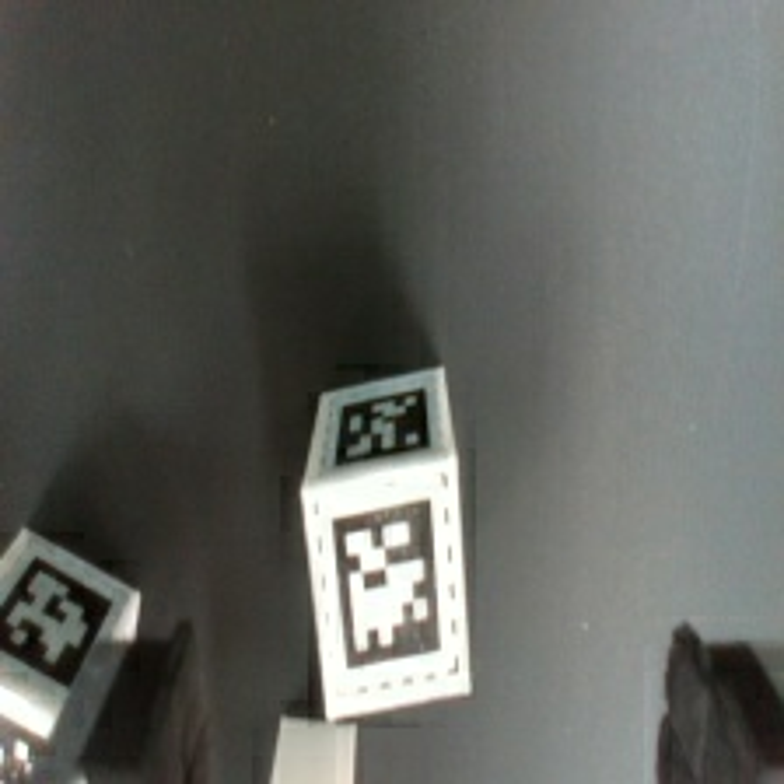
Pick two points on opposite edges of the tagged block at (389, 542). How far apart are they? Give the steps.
Physical size: about 3.0 cm
Opposite edges: (308, 552), (461, 535)
Size in pixels = sqrt((461 - 308)^2 + (552 - 535)^2) = 154 px
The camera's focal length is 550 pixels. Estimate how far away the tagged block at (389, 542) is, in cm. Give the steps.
Distance from the camera = focal length * physical size / size in pixels = 550 * 3.0 / 154 = 10.7 cm
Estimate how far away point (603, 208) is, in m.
0.127
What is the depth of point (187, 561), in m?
0.143
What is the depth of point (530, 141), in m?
0.124
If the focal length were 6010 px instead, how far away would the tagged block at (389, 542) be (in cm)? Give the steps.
Distance from the camera = focal length * physical size / size in pixels = 6010 * 3.0 / 154 = 117.1 cm
